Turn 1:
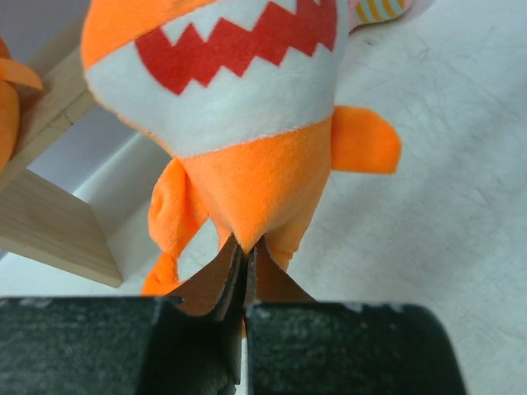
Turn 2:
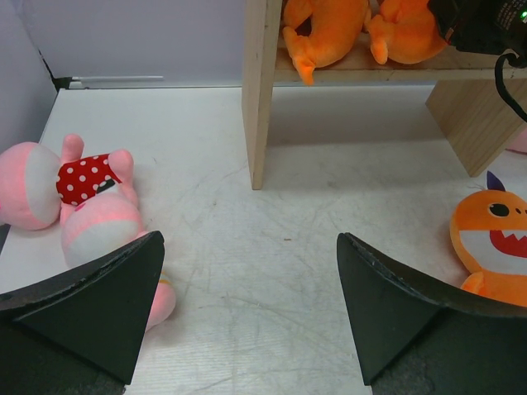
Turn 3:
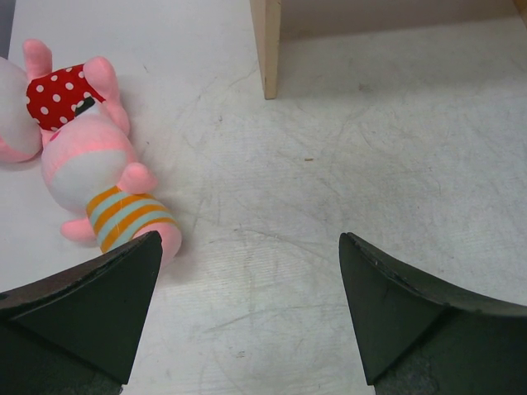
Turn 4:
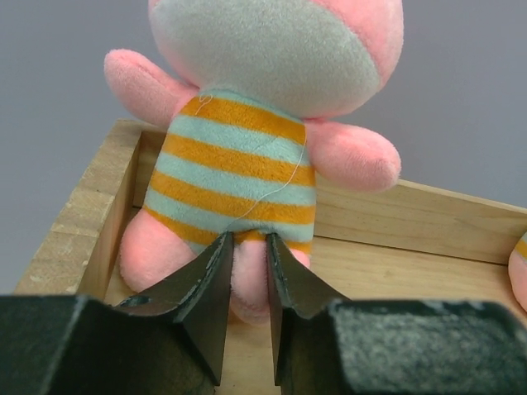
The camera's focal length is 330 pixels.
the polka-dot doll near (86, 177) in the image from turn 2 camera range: 43.3 cm
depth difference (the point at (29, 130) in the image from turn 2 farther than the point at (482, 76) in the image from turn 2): 18.0 cm
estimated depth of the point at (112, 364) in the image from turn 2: 9.8 cm
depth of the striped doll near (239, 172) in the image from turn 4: 13.1 cm
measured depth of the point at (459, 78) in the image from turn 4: 33.4 cm
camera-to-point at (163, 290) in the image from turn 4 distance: 8.1 cm
